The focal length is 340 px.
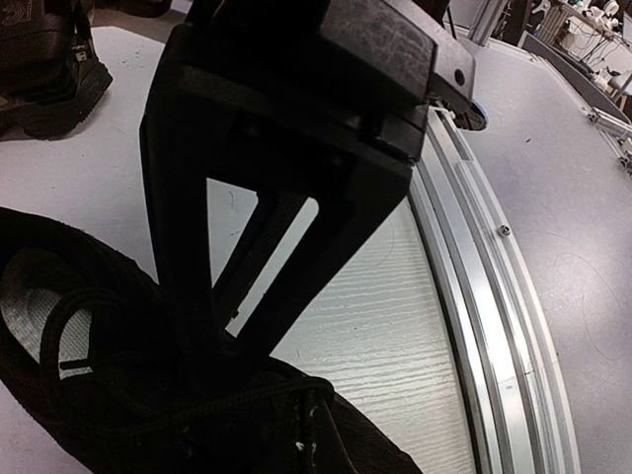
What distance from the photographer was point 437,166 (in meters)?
0.299

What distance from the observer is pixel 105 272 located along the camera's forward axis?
0.121m

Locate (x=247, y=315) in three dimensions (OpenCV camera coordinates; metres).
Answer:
(-0.038, 0.053, 0.204)

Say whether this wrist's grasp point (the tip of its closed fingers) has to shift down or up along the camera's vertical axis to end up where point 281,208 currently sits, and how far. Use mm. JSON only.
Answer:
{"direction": "up", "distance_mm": 60}

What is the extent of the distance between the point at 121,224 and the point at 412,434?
24.8 centimetres

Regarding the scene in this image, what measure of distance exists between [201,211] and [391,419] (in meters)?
0.182

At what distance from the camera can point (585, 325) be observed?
0.736ft

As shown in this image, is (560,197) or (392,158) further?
(560,197)

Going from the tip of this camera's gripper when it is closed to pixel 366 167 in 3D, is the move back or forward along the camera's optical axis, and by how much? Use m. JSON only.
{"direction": "back", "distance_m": 0.019}

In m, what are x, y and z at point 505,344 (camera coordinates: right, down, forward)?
(0.144, 0.083, 0.207)

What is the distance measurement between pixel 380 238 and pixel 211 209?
130 millimetres

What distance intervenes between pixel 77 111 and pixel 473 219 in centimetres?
37.4

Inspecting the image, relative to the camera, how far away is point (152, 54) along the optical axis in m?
0.358

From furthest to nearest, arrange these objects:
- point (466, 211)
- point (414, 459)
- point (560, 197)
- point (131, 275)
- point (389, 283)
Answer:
point (560, 197) > point (466, 211) > point (389, 283) > point (414, 459) > point (131, 275)

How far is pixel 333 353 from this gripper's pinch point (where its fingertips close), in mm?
111

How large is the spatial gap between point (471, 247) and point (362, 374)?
0.448 feet

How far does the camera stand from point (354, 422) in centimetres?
14.0

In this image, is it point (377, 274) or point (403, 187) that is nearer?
point (403, 187)

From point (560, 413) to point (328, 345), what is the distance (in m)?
0.190

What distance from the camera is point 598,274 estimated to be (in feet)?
0.854

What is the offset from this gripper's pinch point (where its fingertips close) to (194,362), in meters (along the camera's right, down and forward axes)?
(-0.030, -0.017, -0.014)

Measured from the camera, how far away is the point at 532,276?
24.5 centimetres

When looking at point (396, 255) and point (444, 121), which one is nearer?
point (396, 255)

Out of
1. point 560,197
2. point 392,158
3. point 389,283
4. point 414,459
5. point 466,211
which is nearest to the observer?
point 392,158

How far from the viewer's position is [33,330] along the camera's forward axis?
0.126 metres

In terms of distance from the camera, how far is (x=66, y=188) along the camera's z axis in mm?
234

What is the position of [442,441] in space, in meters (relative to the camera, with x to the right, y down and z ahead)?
(0.087, 0.136, 0.176)
